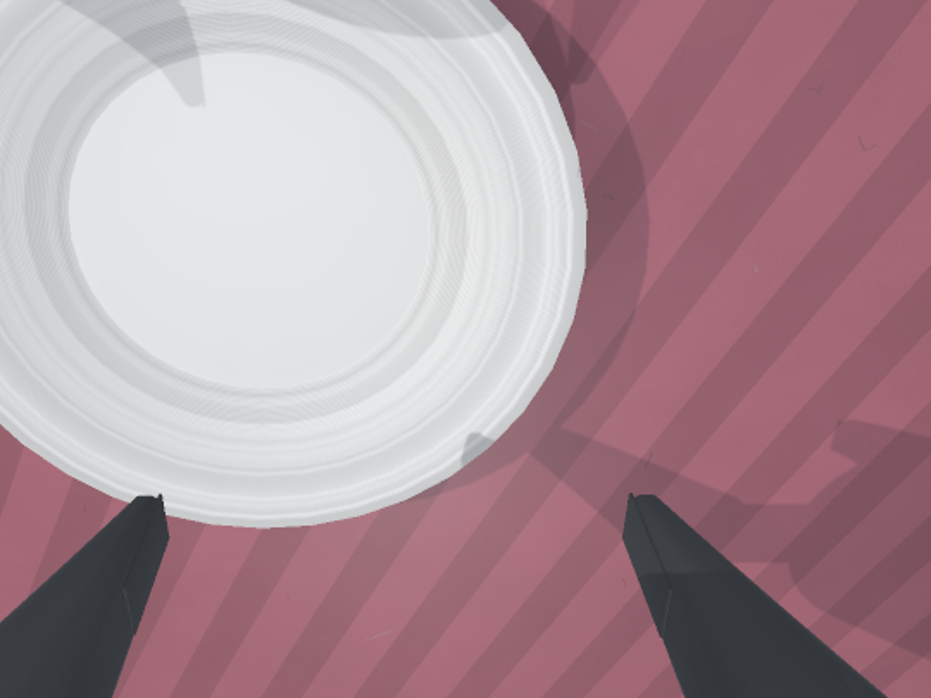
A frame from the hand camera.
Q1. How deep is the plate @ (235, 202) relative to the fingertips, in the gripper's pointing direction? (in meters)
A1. Close to 0.086 meters.

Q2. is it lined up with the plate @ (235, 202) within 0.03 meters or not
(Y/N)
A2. N

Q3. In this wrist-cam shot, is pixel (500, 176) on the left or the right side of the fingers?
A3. From what I can see, right.

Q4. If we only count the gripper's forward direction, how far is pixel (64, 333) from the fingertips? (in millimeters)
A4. Roughly 82 millimeters ahead of the tips.

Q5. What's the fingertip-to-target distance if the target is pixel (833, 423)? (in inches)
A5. It measures 6.7 inches.

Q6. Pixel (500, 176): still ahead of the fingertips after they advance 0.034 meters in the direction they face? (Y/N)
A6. Y

